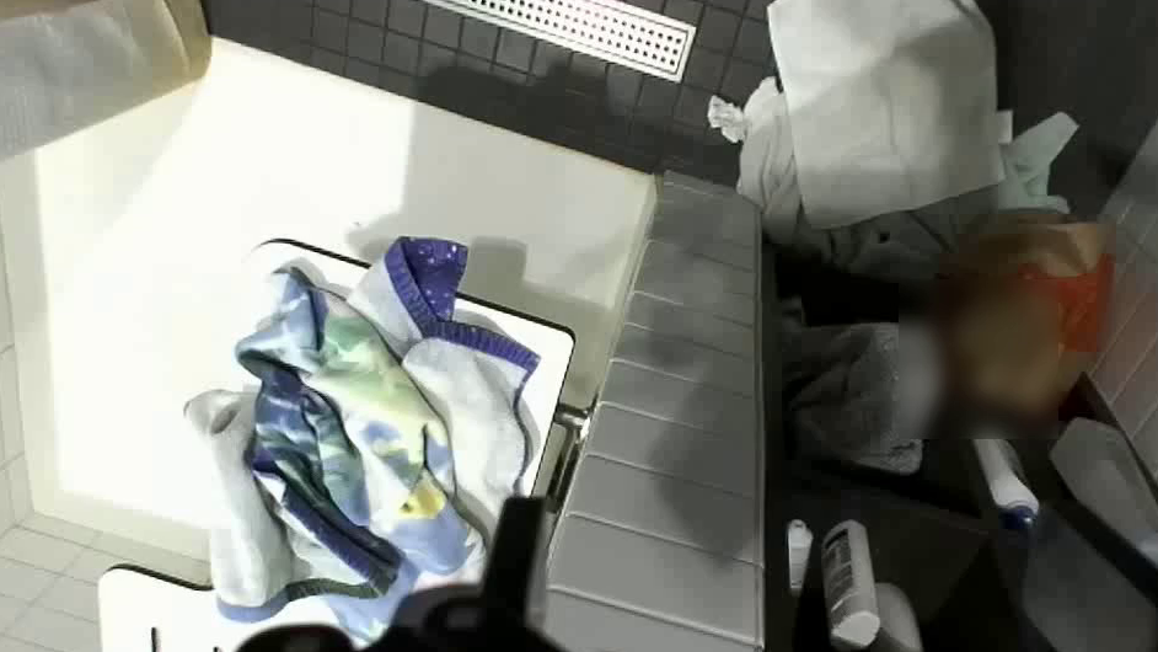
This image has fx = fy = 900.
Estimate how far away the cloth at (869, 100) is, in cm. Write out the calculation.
Actual span ≈ 24.4 cm
Endpoints: (789, 116), (995, 77)
Apparent span = √((995 − 789)² + (116 − 77)²) = 210 px
Distance from the camera = focal length × actual span ÷ apparent span = 900 × 24.4 ÷ 210 = 104.6 cm
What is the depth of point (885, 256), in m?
1.12
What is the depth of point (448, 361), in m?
0.84
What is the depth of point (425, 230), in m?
1.25
